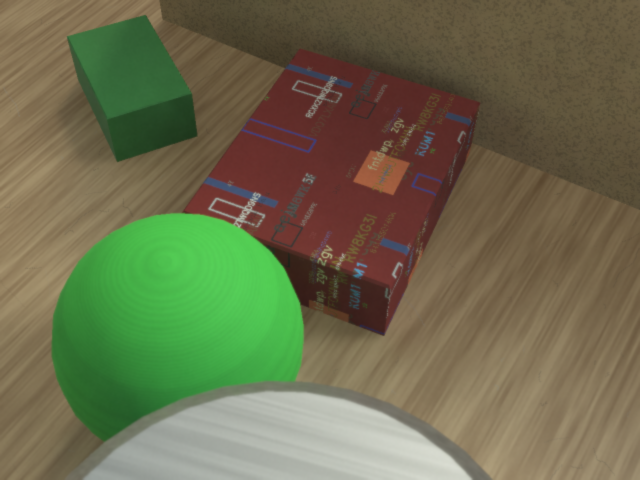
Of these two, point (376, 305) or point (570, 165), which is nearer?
point (376, 305)

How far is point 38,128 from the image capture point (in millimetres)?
316

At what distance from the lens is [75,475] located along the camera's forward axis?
0.395ft

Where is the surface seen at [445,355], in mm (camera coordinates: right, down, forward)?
(38, 35, 258)

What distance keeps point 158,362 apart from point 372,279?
7.4cm

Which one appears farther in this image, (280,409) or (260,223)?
(260,223)

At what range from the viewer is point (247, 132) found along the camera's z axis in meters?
0.279

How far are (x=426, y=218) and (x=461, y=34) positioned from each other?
6.6 cm

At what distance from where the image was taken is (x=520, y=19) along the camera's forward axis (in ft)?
0.878

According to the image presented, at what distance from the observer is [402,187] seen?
26.5 centimetres

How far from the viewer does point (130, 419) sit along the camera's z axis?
19.6 centimetres

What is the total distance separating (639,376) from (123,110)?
18.5 cm

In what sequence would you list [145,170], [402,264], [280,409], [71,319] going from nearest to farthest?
[280,409] → [71,319] → [402,264] → [145,170]

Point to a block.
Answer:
(133, 87)

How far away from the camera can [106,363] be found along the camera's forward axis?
7.64 inches

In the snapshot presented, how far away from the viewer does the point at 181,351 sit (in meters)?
0.192

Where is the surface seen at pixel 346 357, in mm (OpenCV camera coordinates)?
(8, 35, 257)

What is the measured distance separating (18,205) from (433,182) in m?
0.140

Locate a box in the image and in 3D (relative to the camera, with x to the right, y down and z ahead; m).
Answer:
[343, 181], at (0.007, -0.018, 0.266)
